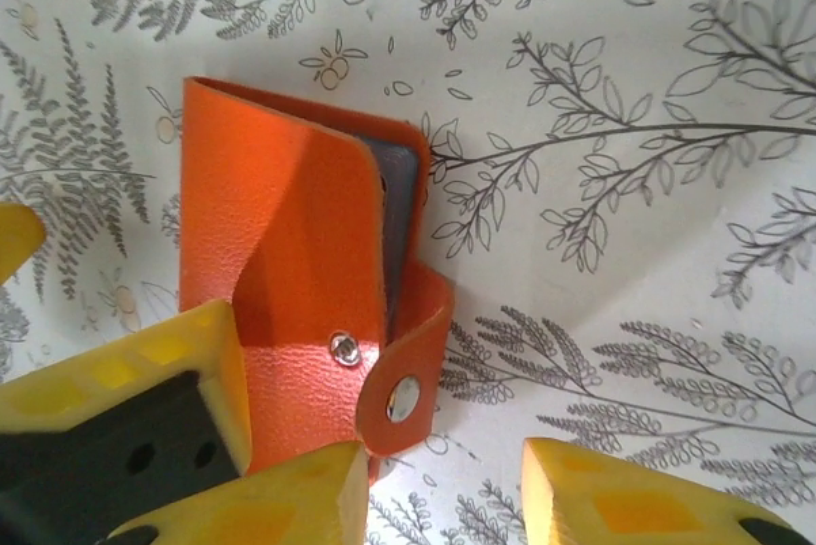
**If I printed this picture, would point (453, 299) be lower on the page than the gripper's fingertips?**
no

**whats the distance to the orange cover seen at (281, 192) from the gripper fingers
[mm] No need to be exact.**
66

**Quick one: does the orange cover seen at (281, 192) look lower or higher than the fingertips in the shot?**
higher

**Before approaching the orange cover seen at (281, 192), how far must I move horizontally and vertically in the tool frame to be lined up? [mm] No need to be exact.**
left by 35, then up by 37

